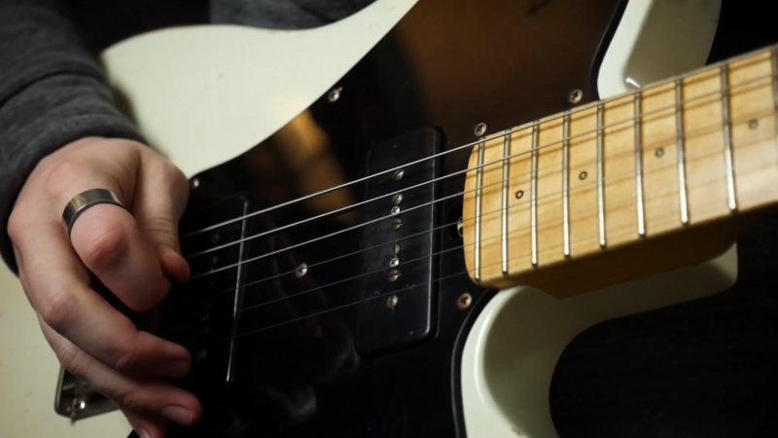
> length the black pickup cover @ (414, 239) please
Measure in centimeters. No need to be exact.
9 centimeters
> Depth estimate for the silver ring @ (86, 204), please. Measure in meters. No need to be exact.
0.41 meters
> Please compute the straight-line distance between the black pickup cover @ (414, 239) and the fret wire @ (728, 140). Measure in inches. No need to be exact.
5 inches
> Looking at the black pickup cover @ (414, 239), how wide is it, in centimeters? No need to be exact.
3 centimeters
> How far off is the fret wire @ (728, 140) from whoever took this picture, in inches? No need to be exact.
12 inches
